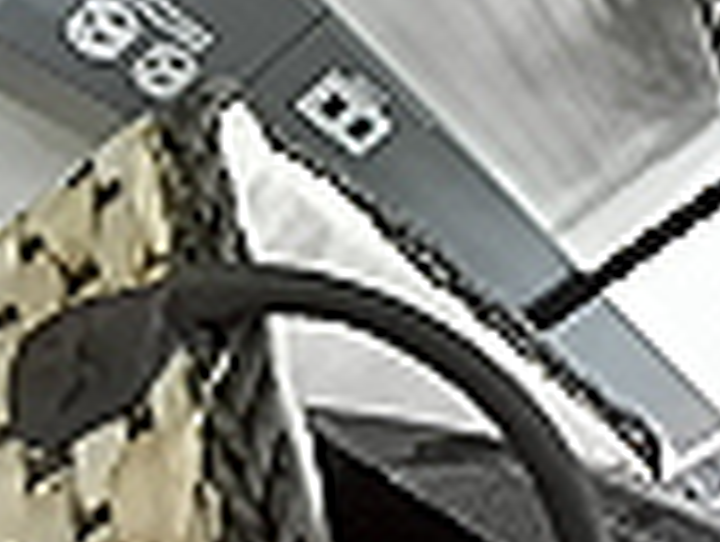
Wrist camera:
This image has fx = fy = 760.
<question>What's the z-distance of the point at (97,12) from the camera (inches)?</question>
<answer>about 15.5 inches</answer>
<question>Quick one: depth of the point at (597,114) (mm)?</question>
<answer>about 655 millimeters</answer>
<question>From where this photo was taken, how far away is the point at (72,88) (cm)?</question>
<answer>about 47.0 centimeters</answer>
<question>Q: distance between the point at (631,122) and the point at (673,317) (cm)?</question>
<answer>about 42.3 centimeters</answer>
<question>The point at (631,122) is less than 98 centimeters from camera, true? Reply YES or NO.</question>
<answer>YES</answer>
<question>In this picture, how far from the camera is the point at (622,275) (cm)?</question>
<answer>about 73.6 centimeters</answer>
